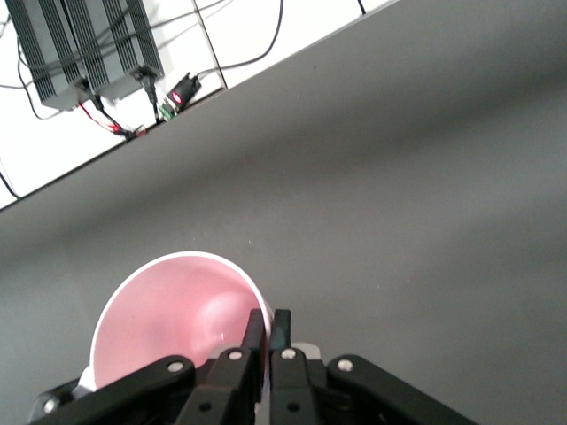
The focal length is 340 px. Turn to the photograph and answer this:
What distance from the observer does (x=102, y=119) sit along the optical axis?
0.629 meters

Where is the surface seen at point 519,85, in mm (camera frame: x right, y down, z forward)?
(297, -163, 432)

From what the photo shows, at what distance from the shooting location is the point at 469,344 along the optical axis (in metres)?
0.465

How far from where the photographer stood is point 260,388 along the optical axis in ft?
0.452

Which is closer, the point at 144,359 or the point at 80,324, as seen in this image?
the point at 144,359

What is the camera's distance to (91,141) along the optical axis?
0.644 metres

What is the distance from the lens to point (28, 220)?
702mm

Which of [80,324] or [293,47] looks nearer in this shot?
[293,47]

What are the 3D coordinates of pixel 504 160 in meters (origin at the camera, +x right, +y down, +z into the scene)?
(0.283, -0.069, 0.441)

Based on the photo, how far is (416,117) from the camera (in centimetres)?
47.0

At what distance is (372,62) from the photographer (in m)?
0.484

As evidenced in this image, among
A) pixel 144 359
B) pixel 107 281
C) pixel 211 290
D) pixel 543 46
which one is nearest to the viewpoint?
pixel 144 359

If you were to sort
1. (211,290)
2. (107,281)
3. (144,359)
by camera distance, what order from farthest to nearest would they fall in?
(107,281) → (211,290) → (144,359)

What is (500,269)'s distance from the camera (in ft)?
1.474

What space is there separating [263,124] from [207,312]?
383 mm

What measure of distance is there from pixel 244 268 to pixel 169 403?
0.456 meters

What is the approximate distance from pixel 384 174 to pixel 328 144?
0.094m

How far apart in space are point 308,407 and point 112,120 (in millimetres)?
660

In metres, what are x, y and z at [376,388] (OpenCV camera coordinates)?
(0.026, 0.051, 0.099)

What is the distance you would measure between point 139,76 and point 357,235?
1.443 feet

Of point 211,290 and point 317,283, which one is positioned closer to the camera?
point 211,290

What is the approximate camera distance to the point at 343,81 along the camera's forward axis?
0.498 meters

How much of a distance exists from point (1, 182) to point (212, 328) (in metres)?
0.770
